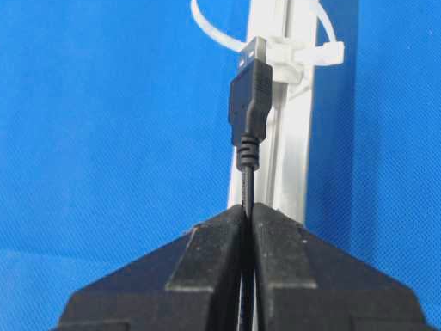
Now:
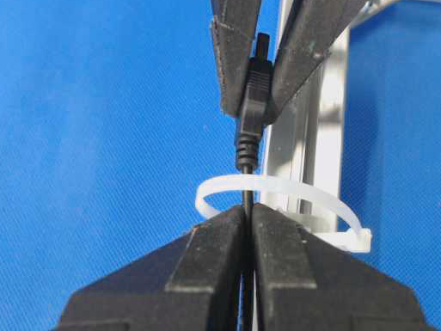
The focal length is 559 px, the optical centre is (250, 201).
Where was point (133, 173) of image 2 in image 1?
[138, 25]
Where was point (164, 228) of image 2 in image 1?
[167, 69]
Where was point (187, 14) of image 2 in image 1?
out of view
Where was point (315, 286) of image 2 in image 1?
on the gripper
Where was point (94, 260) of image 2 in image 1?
[106, 96]
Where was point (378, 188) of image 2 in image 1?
[357, 36]
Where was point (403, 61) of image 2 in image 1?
out of view
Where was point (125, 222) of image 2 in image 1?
[133, 65]
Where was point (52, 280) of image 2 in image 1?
[69, 112]
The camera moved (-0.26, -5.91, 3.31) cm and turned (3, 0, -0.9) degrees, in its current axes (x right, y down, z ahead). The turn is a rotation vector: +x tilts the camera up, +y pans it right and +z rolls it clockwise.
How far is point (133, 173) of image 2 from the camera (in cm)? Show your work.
In image 1: (138, 25)
Lens distortion: small
With the camera's turn undone = (138, 25) rotated by (-3, 0, 0.9) degrees = (142, 55)
Parallax in y = 55 - 173 = -118 px
Pixels from centre = 55 - 201 = -146 px
Depth = (focal length * move down - pixels from centre * move ahead) / parallax = (559 * (-5.91) - (-146) * 3.31) / (-118) = (-3303.69 - (-483.26)) / (-118) = -2820.43 / (-118) = 23.9 cm
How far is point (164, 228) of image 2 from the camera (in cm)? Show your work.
In image 1: (167, 69)
Lens distortion: small
With the camera's turn undone = (167, 69) rotated by (-3, 0, 0.9) degrees = (170, 98)
Parallax in y = 98 - 228 = -130 px
Pixels from centre = 98 - 201 = -103 px
Depth = (focal length * move down - pixels from centre * move ahead) / parallax = (559 * (-5.91) - (-103) * 3.31) / (-130) = (-3303.69 - (-340.93)) / (-130) = -2962.76 / (-130) = 22.8 cm
